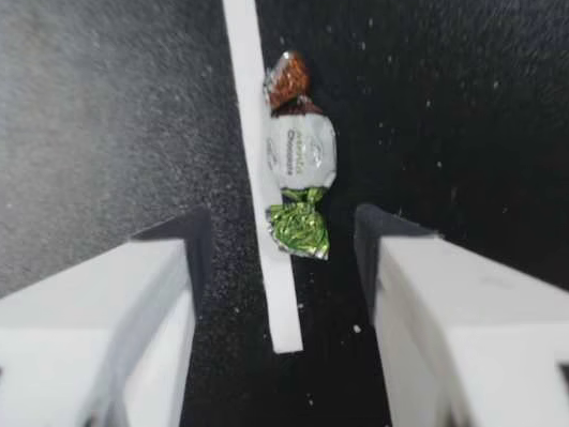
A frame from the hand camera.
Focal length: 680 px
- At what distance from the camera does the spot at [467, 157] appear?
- approx. 20.6 cm
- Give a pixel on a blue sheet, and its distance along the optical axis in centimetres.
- I don't see a blue sheet.
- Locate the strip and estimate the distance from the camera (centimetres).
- [259, 157], 21.1 cm
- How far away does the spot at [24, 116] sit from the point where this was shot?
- approx. 21.8 cm
